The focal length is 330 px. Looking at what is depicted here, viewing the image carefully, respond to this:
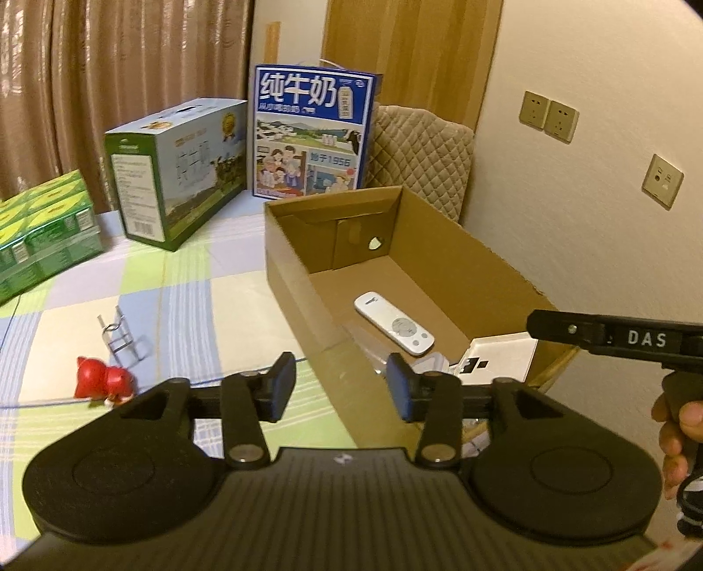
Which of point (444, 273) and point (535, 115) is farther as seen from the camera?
point (535, 115)

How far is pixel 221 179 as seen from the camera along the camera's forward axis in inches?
22.66

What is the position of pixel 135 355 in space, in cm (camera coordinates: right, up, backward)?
(-25.0, -9.1, -33.1)

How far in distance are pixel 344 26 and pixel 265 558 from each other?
746 mm

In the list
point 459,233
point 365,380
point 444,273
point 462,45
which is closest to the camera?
point 365,380

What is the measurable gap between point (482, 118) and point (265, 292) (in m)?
0.79

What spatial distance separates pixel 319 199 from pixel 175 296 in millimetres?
239

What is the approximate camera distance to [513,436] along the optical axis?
0.198 ft

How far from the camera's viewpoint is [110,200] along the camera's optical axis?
45.86 inches

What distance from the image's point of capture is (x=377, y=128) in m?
0.67

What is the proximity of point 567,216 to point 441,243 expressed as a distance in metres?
0.49

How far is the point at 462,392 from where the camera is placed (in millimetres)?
94

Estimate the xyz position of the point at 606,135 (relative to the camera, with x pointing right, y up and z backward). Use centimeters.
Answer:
(58.3, 32.2, -49.8)

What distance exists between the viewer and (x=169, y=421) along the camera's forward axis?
0.222 feet

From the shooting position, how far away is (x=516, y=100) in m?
0.69

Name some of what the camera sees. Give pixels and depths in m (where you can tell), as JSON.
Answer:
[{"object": "red figurine", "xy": [103, 380], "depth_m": 0.267}, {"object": "cardboard box", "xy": [497, 272], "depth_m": 0.351}, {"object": "checked tablecloth", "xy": [132, 286], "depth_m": 0.417}, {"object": "small wire stand", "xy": [121, 338]}]

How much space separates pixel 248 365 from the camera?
0.35 metres

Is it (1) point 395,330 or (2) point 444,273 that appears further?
(2) point 444,273
